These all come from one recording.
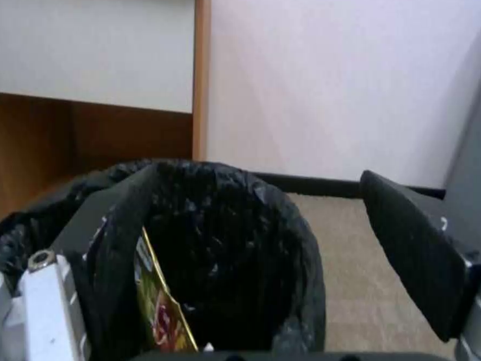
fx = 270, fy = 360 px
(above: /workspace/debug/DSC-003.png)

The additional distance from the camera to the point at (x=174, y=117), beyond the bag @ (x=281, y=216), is 47 cm.
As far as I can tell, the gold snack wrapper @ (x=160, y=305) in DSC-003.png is 30 cm from the camera.
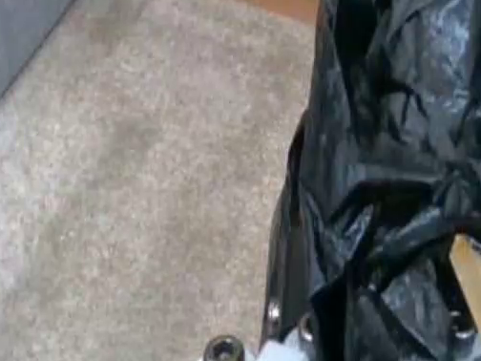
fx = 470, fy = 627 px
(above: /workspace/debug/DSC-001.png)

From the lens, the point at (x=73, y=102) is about 56 cm away.
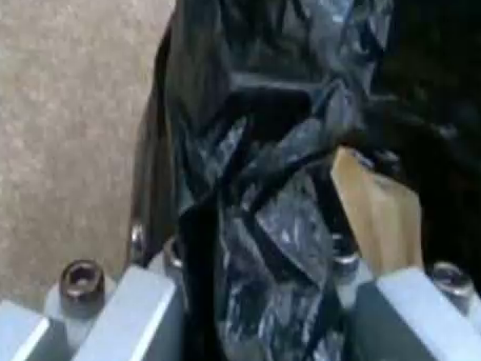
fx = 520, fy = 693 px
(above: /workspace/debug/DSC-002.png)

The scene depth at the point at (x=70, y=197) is 40 cm.
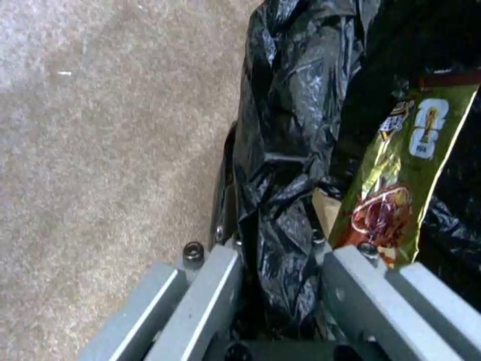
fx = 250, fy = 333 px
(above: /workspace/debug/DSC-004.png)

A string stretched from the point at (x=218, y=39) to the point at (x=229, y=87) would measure 7 cm.
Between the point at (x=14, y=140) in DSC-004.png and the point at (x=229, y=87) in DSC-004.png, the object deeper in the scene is the point at (x=229, y=87) in DSC-004.png.
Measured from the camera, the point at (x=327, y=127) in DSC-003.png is 83 cm away.
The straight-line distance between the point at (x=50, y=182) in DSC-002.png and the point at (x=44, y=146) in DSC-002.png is 2 cm.
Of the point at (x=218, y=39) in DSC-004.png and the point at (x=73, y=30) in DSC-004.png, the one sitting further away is the point at (x=218, y=39) in DSC-004.png.
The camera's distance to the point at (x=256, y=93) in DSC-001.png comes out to 56 cm.
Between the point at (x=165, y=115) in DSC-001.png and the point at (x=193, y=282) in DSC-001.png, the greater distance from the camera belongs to the point at (x=165, y=115) in DSC-001.png.
